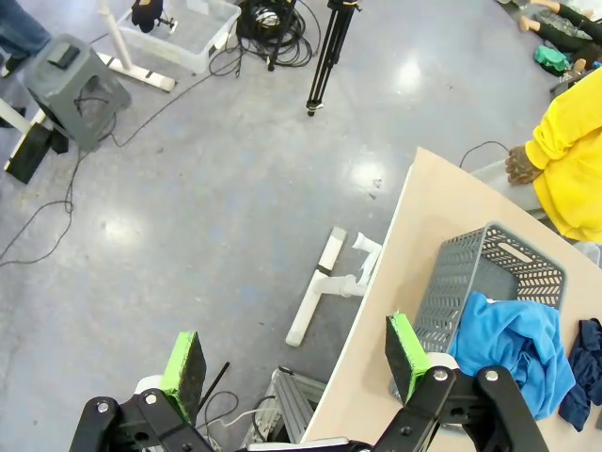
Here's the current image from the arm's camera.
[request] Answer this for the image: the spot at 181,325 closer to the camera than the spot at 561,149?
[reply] No
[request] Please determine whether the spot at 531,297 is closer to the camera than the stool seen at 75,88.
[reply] Yes
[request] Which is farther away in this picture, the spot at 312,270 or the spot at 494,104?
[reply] The spot at 494,104
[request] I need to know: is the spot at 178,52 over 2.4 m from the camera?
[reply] No
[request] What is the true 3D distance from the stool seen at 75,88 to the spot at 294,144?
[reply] 0.95 m
